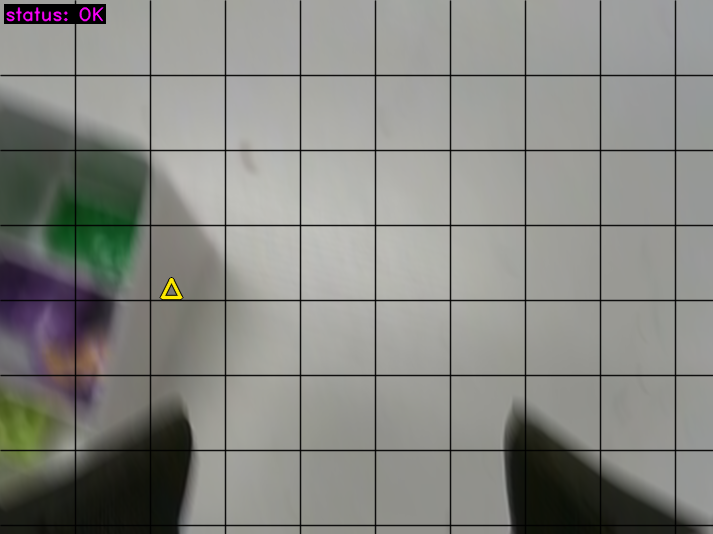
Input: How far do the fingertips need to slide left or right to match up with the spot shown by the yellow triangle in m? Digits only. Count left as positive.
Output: 0.083
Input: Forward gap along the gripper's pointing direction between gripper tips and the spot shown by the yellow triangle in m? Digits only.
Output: 0.141
